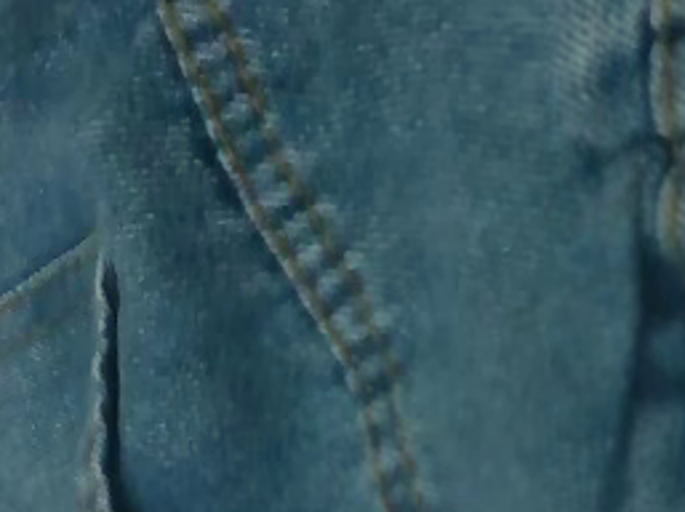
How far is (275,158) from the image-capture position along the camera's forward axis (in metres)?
0.184

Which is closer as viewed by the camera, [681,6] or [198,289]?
[681,6]

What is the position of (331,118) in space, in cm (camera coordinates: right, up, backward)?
(-0.1, 1.5, -17.7)

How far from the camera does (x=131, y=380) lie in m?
0.200

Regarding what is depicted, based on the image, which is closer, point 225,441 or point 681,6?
point 681,6

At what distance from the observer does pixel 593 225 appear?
0.475 ft

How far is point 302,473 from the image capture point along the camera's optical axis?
0.631 feet

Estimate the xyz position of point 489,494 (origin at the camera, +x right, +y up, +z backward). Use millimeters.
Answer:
(15, -25, -166)

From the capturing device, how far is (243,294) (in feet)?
0.624

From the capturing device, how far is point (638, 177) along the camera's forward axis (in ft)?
0.454

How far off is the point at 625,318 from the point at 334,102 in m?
0.048

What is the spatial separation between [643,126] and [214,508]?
0.277 feet

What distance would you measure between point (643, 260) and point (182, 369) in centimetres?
7.3

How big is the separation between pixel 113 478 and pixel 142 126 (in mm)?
45

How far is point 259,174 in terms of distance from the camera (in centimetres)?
18.6

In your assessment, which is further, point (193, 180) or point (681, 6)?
point (193, 180)

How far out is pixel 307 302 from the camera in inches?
7.36

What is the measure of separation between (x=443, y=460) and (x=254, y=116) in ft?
0.145

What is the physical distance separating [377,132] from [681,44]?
46 millimetres

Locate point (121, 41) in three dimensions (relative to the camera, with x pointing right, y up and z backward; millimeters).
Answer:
(-25, 25, -190)

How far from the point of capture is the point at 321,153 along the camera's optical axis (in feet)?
0.589
